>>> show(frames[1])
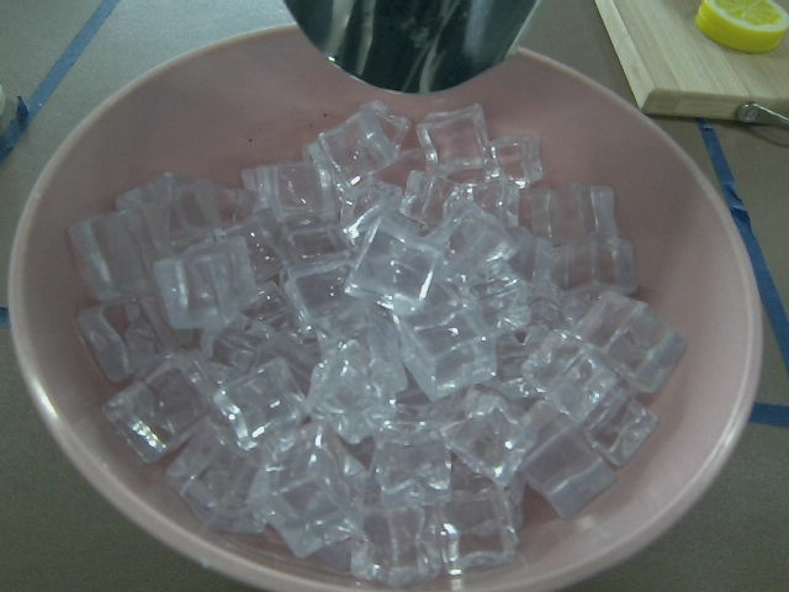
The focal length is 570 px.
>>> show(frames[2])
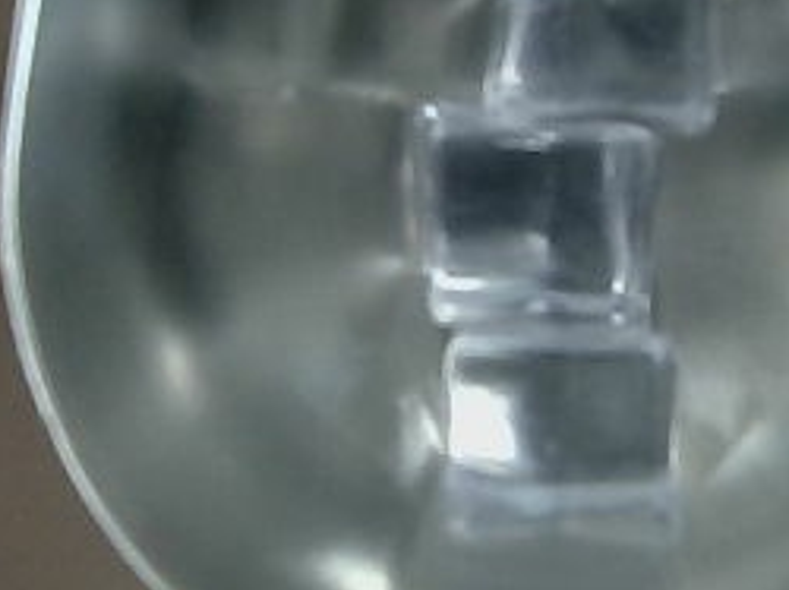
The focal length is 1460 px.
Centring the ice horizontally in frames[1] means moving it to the right.
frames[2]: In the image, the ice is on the right.
